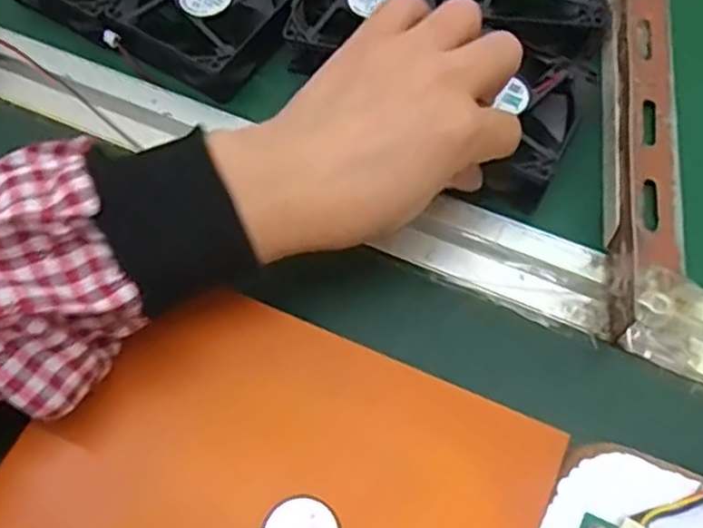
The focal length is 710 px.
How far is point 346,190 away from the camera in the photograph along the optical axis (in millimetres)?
279

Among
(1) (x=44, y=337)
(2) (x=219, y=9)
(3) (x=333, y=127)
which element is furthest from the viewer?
(2) (x=219, y=9)

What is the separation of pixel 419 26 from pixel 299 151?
0.253 feet

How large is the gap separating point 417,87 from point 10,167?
0.154 m

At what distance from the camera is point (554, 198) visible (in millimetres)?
362

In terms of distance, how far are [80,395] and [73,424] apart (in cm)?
2.2

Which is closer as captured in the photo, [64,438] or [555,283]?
[64,438]

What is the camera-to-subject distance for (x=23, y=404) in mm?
251

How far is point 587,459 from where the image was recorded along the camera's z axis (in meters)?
0.281

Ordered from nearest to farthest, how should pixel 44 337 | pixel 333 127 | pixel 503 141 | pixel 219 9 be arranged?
1. pixel 44 337
2. pixel 333 127
3. pixel 503 141
4. pixel 219 9

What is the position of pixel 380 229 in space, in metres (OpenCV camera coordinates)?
(0.012, -0.014, 0.298)

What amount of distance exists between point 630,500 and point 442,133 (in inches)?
6.30

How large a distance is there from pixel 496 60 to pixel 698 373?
163 mm

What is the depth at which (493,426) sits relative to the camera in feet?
0.960

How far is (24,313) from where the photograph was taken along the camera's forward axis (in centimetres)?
23.4

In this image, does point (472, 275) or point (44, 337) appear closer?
point (44, 337)

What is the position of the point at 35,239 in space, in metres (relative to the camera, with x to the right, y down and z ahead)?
(-0.107, -0.008, 0.243)

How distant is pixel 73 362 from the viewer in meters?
0.262

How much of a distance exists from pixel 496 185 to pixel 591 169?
5.2 cm

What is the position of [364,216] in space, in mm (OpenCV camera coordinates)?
(5, -19, 288)

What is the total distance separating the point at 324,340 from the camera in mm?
307

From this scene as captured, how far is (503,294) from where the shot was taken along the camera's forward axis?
0.336 meters

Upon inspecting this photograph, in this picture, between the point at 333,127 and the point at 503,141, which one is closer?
the point at 333,127
